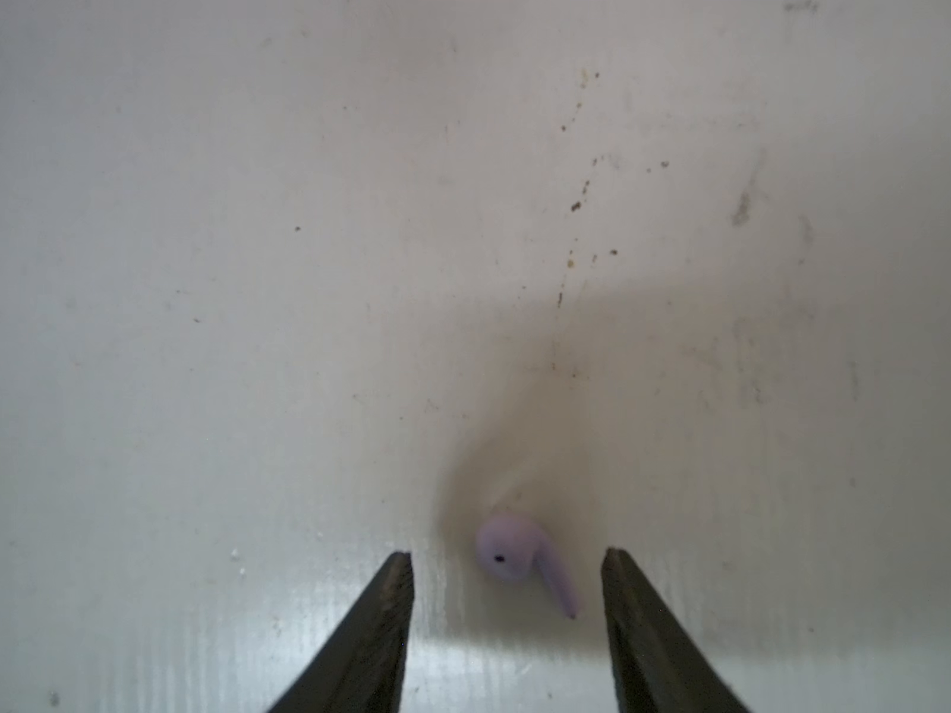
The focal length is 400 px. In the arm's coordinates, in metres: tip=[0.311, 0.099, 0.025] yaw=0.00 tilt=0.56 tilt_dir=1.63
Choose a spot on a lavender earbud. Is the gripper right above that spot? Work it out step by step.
Lavender earbud: pixel (516, 560)
Spot straight below the gripper: (506, 546)
Offset right in the image: about 0.002 m
Offset up in the image: about -0.003 m
Image right, in the arm's axes = (cos(yaw), sin(yaw)) = (cos(0.00), sin(0.00)) = (1.000, 0.000)
Image up, in the arm's axes = (-sin(yaw), cos(yaw)) = (0.000, 1.000)
Move = offset right * image right + offset up * image up = 0.002 * (1.000, 0.000) + (-0.003) * (0.000, 1.000) = (0.002, -0.003) m
Target = tip + move = (0.311, 0.099) + (0.002, -0.003) = (0.313, 0.096) m
Distance to move = sqrt(0.002^2 + (-0.003)^2) = 0.004 m
Lined up (within 0.02 m)? 0.004 < 0.02, so yes
